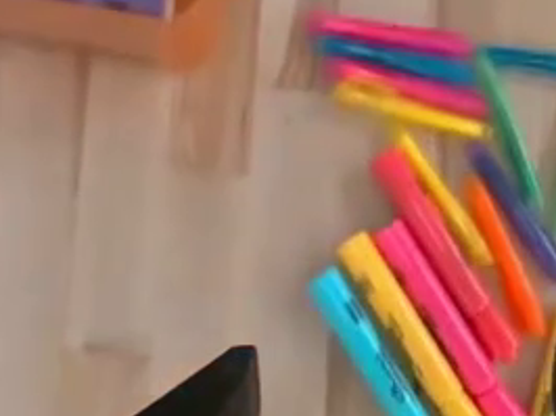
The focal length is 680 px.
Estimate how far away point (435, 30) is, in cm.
36.6
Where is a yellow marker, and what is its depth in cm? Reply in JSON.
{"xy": [362, 260], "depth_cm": 33.3}
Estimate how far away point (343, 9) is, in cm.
36.9
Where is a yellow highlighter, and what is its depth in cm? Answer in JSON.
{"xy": [454, 214], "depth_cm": 34.8}
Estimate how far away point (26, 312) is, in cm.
33.5
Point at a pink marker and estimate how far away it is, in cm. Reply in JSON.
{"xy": [394, 174], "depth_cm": 34.2}
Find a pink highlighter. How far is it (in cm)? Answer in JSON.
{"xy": [408, 262], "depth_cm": 33.5}
